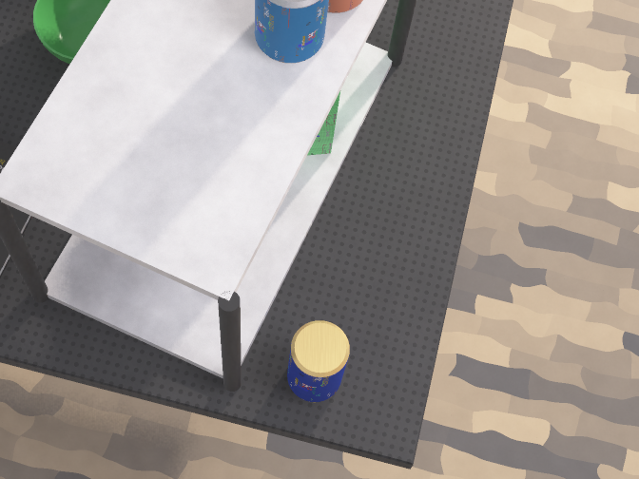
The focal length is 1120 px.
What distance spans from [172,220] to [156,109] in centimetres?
12.4

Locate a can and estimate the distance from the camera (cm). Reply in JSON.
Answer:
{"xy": [318, 360], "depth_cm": 124.6}

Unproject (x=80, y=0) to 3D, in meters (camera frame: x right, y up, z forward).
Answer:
(-0.324, 0.324, 1.523)

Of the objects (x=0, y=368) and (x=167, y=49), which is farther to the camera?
(x=0, y=368)

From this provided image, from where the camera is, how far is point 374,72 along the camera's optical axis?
151.4 cm

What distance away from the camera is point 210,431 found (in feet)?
7.229

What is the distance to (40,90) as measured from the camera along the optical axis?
148.9cm

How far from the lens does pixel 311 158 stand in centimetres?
146.0

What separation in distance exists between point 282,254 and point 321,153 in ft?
0.489

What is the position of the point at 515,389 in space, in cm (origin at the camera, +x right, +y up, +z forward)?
(39.8, -30.3, 227.3)

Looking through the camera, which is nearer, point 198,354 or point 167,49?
point 167,49

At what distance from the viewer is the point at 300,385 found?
1.298 m

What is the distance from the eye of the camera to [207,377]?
4.448 feet

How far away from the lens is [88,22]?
5.015ft

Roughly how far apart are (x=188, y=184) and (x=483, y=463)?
50.56 inches

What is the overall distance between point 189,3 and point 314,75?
0.516 feet

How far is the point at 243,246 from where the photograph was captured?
3.597 feet
